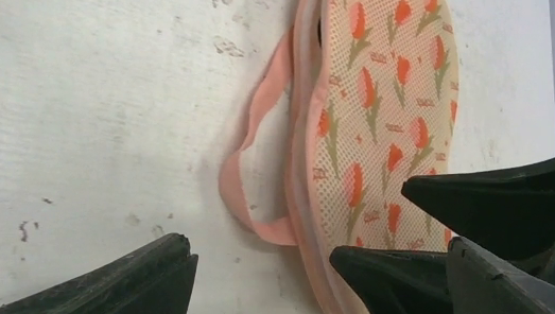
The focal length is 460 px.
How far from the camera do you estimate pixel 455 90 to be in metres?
0.40

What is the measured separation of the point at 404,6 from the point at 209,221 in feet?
0.73

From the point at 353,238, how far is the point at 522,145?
43.1 centimetres

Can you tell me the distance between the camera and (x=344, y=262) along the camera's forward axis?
0.22 metres

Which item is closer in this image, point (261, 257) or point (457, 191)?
point (457, 191)

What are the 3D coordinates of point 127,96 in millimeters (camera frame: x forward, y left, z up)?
(251, 76, 31)

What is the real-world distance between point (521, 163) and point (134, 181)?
529 mm

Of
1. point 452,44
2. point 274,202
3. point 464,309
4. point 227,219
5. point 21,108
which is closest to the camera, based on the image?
point 464,309

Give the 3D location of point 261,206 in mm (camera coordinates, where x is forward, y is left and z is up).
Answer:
(297, 9, -32)

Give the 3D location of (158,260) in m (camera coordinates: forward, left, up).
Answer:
(0.123, 0.031, -0.027)

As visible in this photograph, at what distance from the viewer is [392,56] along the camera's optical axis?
34.9cm

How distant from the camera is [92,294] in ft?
0.32

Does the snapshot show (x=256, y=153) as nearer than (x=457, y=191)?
No

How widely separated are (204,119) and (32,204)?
10.1cm

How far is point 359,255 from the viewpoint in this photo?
0.711 ft

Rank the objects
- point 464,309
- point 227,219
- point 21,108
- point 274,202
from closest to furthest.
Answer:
point 464,309 < point 21,108 < point 227,219 < point 274,202

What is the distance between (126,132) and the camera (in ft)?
0.81

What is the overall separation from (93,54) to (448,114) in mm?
278

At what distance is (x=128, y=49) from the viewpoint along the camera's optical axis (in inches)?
10.05

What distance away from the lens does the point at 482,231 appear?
0.25 meters

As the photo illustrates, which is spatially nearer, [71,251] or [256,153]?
[71,251]

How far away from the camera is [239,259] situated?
0.28m

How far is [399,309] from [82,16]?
0.21m
